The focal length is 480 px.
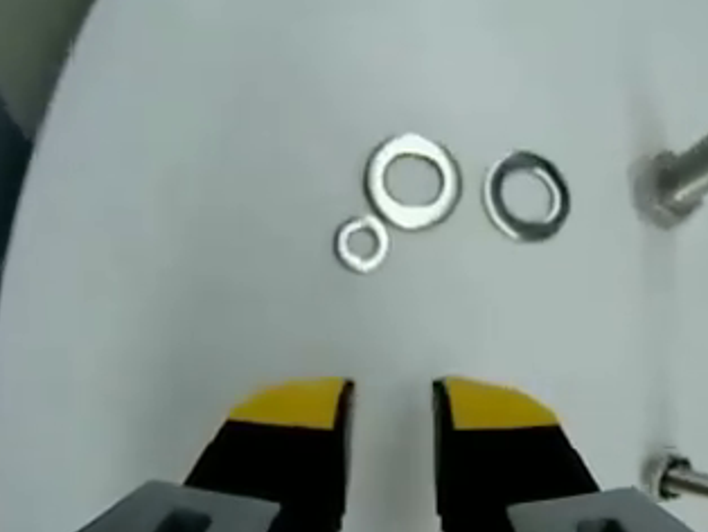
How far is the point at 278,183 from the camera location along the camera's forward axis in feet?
0.56

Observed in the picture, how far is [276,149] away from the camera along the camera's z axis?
172mm

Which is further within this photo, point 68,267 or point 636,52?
point 636,52

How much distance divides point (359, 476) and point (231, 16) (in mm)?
190

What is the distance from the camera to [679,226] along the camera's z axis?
171mm

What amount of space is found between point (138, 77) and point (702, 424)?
0.28 metres

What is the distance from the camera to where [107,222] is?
0.17m

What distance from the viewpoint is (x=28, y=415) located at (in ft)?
0.49

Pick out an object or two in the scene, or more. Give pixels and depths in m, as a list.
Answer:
- large bolt [704, 167]: 0.133 m
- washers [411, 181]: 0.171 m

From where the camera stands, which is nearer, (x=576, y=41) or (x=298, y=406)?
(x=298, y=406)

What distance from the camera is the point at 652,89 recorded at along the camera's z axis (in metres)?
0.18

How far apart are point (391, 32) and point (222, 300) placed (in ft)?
0.42

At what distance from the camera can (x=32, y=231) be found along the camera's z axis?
0.16 m

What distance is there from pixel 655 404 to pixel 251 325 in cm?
15.6

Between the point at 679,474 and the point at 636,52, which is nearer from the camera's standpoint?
the point at 679,474

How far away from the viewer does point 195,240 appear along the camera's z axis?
0.17 metres

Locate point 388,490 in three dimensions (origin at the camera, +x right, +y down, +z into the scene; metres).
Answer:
(0.011, 0.078, 0.152)

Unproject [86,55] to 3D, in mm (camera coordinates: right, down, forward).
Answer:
(-124, -89, 179)
